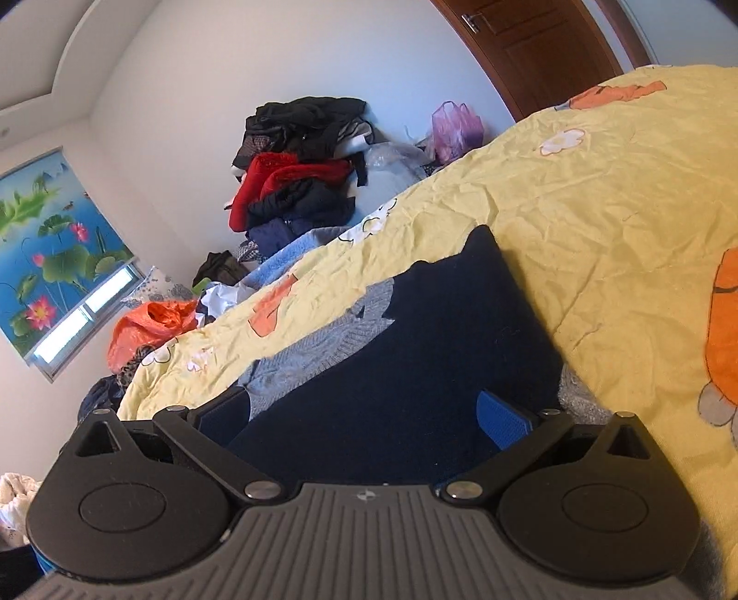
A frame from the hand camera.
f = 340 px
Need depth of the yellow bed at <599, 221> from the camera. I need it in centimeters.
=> 18.1cm
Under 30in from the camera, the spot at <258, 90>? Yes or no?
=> no
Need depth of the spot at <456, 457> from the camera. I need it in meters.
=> 0.124m
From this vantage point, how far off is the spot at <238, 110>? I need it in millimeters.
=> 2008mm
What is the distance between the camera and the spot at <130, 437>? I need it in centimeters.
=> 6.7cm
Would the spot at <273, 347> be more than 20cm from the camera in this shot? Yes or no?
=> yes
